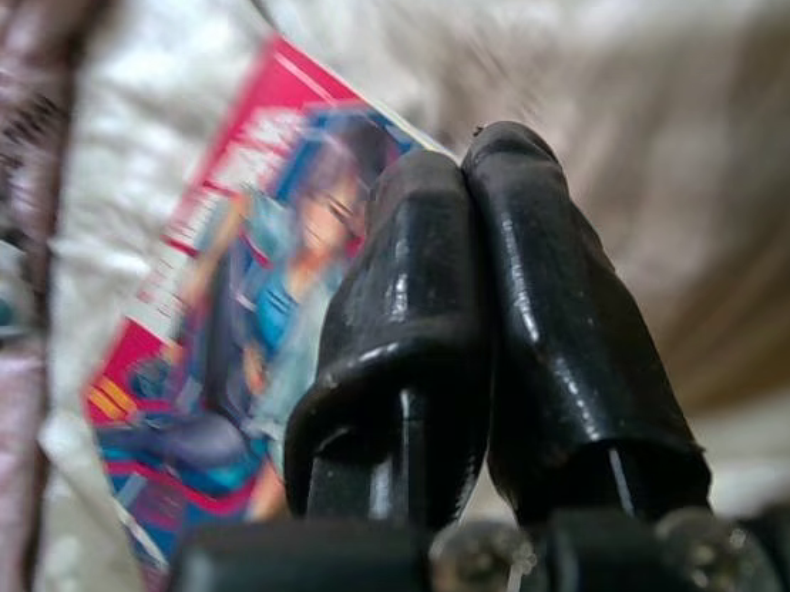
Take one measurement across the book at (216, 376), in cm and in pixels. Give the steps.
True size ≈ 19.7 cm
Edges: (132, 545), (360, 94)
Size in pixels = √((360 - 132)² + (545 - 94)²) = 505 px
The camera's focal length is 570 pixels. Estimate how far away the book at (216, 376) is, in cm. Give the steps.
Depth = focal length · true size / size in pixels = 570 · 19.7 / 505 = 22.2 cm
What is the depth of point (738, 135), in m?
0.152
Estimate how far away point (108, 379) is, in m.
0.274
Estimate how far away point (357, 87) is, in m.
0.238
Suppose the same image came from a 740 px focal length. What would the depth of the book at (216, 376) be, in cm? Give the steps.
Depth = focal length · true size / size in pixels = 740 · 19.7 / 505 = 28.9 cm
